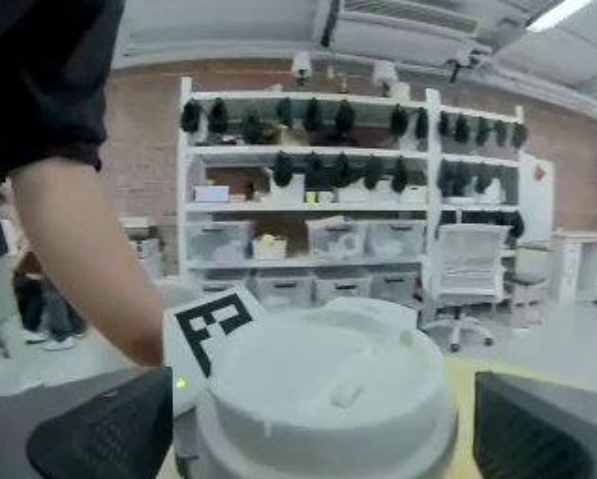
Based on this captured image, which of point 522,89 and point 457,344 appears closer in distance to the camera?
point 457,344

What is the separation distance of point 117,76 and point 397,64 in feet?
9.909

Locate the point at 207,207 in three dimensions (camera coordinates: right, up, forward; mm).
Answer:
(-709, 245, 2176)

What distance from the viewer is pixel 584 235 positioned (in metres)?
2.529

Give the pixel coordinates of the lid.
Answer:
(327, 397)

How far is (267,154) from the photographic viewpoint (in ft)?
7.247

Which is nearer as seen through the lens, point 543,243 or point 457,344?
point 457,344

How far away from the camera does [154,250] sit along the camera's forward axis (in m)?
2.538

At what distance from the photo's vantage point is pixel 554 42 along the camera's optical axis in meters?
2.029

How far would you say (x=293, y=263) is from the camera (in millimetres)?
2161

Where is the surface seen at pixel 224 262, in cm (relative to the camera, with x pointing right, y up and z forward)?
(-56.3, -17.1, 214.4)

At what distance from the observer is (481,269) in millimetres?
1800

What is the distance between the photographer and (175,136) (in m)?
2.710

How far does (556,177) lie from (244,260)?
4.110 meters

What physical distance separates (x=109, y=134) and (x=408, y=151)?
2.978 meters

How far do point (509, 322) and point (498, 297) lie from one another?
2.604 ft

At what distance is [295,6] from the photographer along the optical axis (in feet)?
7.475
